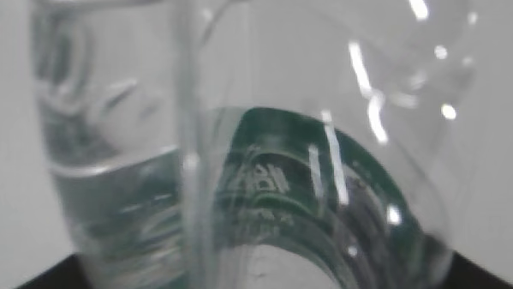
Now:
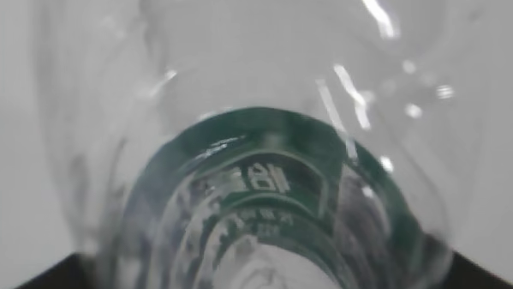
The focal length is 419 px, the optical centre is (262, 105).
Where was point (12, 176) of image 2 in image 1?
out of view
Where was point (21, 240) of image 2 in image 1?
out of view
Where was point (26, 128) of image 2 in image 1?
[5, 27]
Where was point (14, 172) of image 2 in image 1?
out of view
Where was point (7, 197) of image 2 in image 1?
out of view
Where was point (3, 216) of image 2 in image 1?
out of view
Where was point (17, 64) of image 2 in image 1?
out of view
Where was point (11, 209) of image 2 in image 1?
out of view
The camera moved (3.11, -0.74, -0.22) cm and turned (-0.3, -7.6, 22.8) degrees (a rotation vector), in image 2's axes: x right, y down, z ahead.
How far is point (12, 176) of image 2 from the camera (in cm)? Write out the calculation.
In image 1: out of view, so can't triangulate
Estimated depth ~ 29.1 cm
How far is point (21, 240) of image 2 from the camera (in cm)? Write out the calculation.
In image 1: out of view, so can't triangulate
Estimated depth ~ 27.8 cm
